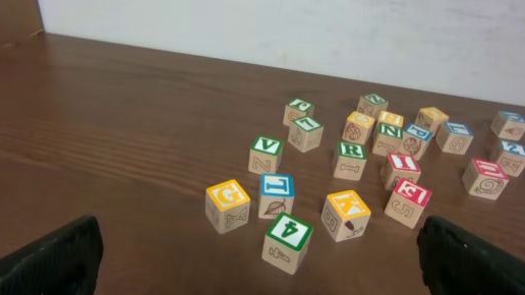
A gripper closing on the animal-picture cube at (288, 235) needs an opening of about 0.03 m.
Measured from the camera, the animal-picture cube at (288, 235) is 0.26 m away.
